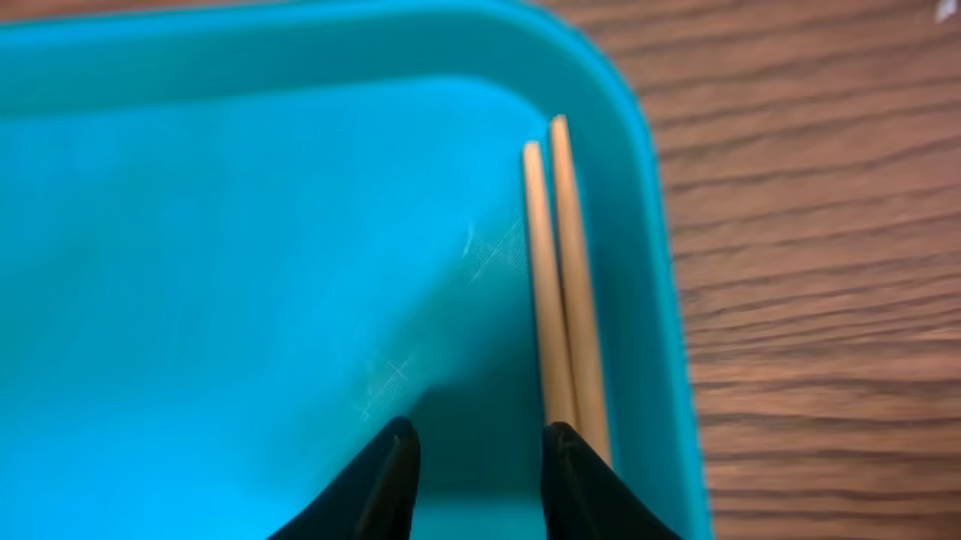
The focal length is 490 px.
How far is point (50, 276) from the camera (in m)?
0.12
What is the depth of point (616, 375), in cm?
11.7
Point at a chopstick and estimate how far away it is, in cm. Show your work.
Pixel: (568, 308)
Opposite edges: (535, 294), (590, 289)
Size in the image = √((590 - 535)² + (294 - 289)²) = 55 px
Physical size ≈ 1.3 cm
Distance from the camera = focal length × physical size / size in the image = 490 × 1.3 / 55 = 11.6 cm
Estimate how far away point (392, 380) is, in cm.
11.7
